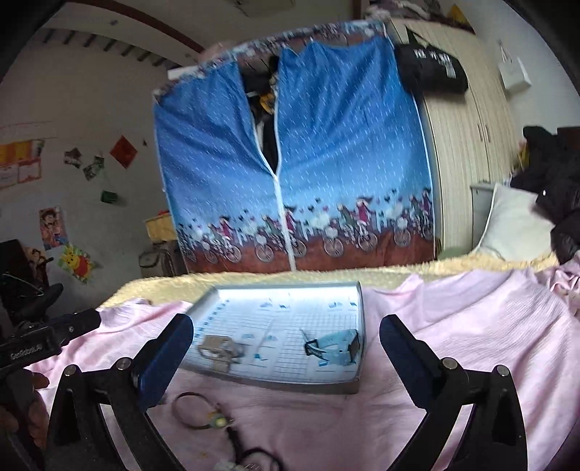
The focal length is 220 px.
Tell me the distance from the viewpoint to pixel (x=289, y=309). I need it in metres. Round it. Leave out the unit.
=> 0.44
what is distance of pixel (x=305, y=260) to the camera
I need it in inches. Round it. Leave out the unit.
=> 45
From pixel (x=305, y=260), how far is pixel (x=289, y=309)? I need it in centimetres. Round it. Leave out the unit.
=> 71
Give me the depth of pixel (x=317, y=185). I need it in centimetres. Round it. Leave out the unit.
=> 100
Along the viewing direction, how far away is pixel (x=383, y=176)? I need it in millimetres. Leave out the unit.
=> 910
